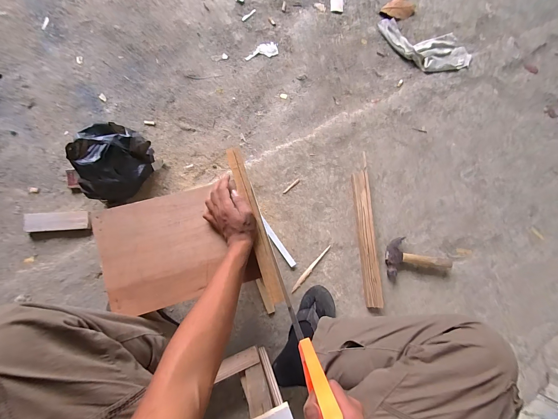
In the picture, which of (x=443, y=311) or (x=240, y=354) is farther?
(x=443, y=311)

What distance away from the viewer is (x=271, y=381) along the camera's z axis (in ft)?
1.95

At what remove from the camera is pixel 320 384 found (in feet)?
1.02

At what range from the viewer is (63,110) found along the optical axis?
2.407 ft

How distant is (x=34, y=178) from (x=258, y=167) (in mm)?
631

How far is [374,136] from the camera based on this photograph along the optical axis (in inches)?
33.05

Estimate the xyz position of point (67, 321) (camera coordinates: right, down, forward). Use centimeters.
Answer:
(-25.7, 13.6, 30.1)

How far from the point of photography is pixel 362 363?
47.4 centimetres

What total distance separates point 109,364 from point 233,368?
354 millimetres

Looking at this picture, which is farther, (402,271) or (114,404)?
(402,271)

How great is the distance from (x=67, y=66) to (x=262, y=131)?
624mm

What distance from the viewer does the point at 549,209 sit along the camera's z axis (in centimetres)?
87.2

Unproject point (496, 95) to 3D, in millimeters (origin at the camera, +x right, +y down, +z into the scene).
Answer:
(808, -421, 915)

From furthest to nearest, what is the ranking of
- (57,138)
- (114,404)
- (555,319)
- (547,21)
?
(547,21) > (555,319) > (57,138) > (114,404)

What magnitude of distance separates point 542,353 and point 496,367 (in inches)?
31.11

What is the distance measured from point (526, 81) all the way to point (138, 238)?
141.2 cm

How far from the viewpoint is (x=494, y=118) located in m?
0.91

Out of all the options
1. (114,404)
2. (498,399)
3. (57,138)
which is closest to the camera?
(114,404)

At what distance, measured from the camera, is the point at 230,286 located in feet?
1.32

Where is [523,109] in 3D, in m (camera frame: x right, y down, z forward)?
(0.908, -0.371, 0.917)

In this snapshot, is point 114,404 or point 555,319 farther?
point 555,319

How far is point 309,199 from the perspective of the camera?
0.79 meters

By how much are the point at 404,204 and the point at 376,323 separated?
44.8cm
